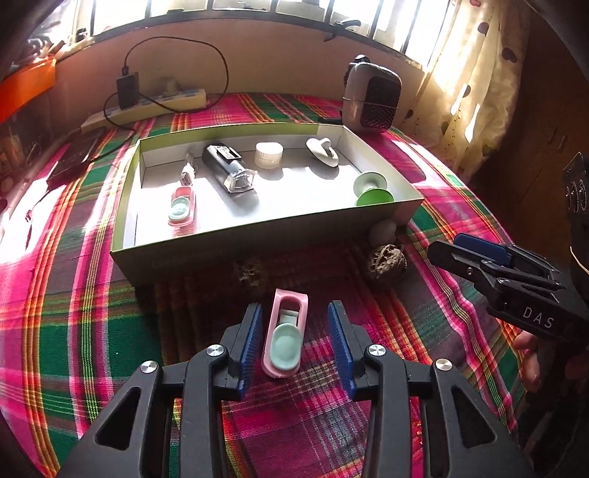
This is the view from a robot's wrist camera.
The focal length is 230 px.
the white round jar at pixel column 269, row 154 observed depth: 207 millimeters
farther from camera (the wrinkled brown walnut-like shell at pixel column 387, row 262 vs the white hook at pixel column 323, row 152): The white hook
